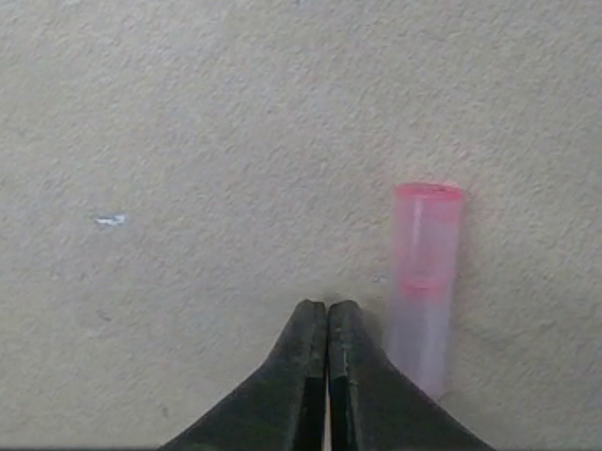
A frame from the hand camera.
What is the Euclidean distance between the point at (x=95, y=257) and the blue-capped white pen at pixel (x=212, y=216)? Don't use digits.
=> Not in the image
Find the pink cap and give the pixel.
=> (x=422, y=285)
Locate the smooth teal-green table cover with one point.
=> Not in this picture
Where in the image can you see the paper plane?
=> No paper plane visible
